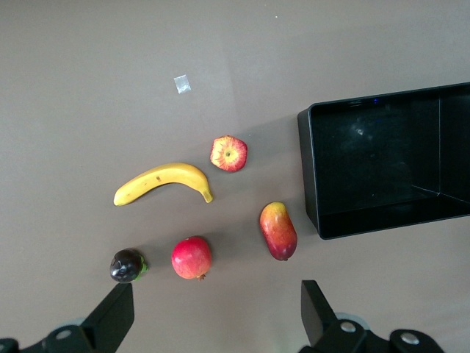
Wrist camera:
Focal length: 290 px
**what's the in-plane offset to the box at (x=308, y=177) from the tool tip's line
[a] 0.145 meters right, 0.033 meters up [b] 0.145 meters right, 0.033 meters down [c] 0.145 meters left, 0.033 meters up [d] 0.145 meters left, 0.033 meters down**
[a] 0.145 meters right, 0.033 meters up

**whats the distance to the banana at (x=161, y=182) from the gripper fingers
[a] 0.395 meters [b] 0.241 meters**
[a] 0.395 meters

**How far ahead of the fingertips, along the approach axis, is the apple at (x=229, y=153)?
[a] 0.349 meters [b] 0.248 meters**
[a] 0.349 meters

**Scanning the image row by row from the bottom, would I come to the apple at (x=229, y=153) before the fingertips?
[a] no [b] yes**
[a] no

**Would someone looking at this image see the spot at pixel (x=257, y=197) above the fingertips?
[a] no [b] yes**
[b] yes

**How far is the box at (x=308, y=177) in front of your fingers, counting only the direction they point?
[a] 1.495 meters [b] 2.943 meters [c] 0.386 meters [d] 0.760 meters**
[c] 0.386 meters

